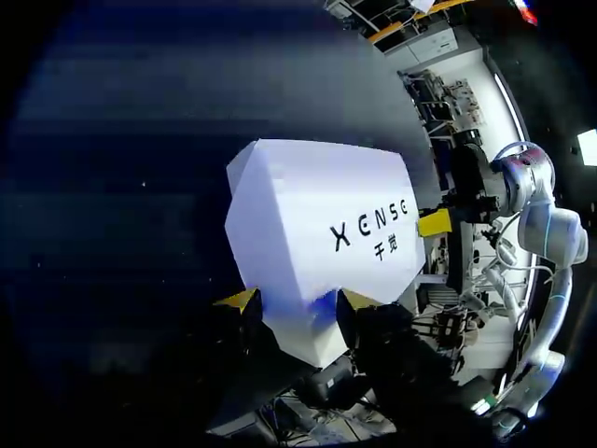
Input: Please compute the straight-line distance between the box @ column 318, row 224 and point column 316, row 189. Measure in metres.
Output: 0.021 m
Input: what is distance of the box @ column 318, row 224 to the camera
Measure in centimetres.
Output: 11.1 cm
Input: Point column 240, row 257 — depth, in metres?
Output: 0.115 m
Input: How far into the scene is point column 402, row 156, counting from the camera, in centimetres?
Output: 32.5 cm
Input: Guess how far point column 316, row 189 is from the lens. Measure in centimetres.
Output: 11.4 cm
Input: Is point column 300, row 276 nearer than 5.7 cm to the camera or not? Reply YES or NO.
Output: NO
